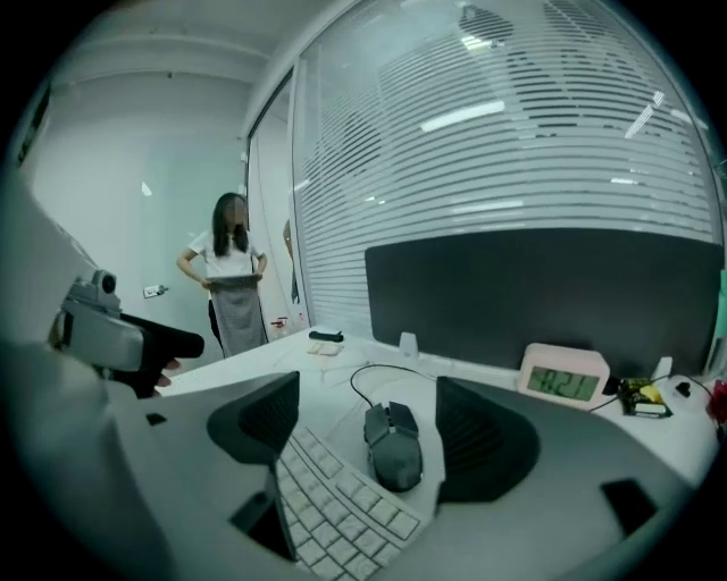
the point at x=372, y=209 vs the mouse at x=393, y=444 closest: The mouse at x=393, y=444
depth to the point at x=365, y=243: 470 mm
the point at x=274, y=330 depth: 1506 mm
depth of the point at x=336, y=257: 554 mm
